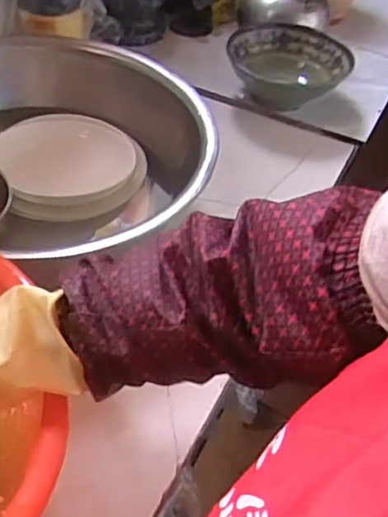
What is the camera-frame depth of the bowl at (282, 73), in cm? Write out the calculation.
Edges: (227, 58), (354, 58)
True size parallel to the image plane ~ 20.5 cm
Size in the image = 354 - 227 = 127 px
Focal length ~ 620 px
Depth = focal length * true size / size in the image = 620 * 20.5 / 127 = 100.1 cm
